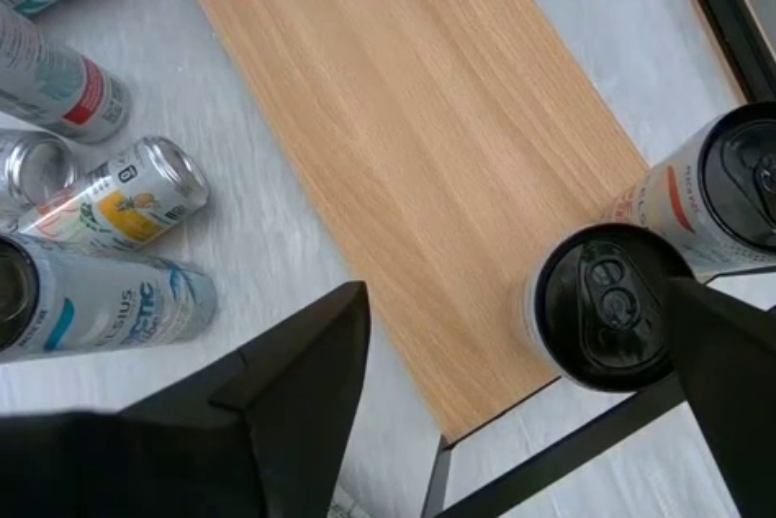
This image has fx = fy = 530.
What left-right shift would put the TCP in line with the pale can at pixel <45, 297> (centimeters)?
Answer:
left: 18.7 centimeters
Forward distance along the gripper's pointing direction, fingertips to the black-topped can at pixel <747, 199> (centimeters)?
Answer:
7.4 centimeters
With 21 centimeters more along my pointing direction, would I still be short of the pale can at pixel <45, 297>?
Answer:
nope
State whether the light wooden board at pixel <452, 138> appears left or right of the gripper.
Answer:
left
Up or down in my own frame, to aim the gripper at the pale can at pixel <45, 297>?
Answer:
down
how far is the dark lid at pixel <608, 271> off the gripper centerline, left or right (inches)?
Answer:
right: 1.4 inches
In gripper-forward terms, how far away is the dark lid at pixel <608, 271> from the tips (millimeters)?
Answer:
61 millimeters
